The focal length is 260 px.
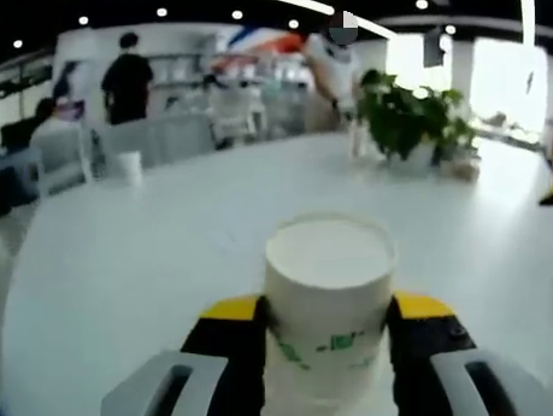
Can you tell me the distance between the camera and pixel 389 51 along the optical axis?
15.883 feet

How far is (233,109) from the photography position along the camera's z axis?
267.1cm

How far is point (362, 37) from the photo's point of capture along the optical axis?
530.5 cm

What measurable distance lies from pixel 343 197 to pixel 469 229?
287 millimetres

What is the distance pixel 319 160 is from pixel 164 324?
2.281 feet

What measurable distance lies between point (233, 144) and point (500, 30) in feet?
17.601

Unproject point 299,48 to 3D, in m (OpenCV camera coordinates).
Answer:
(0.415, -3.695, 5.174)

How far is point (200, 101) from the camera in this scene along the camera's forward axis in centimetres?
448.6

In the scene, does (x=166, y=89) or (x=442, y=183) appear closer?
(x=442, y=183)

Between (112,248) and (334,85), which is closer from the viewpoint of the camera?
(112,248)

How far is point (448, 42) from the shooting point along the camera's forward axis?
11.874 feet

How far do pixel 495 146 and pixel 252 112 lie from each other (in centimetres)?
243.1

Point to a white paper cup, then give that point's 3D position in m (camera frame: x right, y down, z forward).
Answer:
(331, 294), at (0.017, 0.029, 0.079)

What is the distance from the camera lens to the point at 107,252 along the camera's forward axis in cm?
38.7

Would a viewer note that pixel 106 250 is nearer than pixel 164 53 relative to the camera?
Yes

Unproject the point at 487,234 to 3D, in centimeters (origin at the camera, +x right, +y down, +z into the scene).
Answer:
(40.6, 6.3, 37.7)

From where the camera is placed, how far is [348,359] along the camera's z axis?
0.093 m

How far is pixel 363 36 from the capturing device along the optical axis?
17.228ft

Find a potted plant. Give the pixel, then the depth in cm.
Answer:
(410, 113), 57.6 cm
